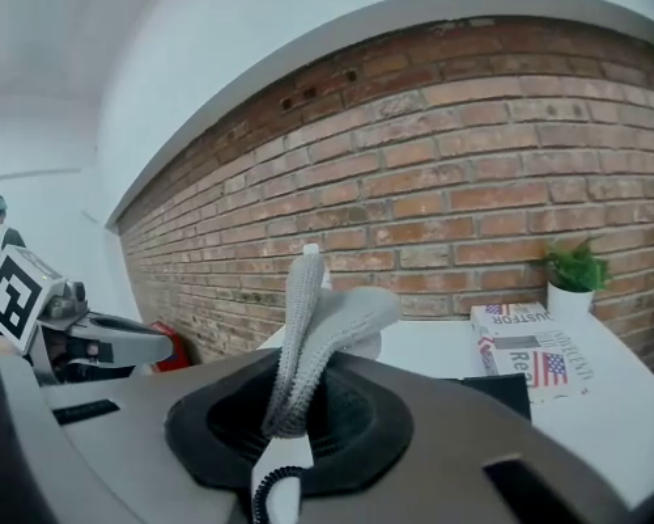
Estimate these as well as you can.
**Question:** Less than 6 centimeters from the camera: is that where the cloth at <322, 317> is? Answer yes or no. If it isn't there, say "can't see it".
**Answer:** no

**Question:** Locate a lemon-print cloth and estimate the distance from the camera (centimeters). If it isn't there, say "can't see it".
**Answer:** can't see it

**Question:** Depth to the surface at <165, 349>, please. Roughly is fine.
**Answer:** Its depth is about 16 centimeters.

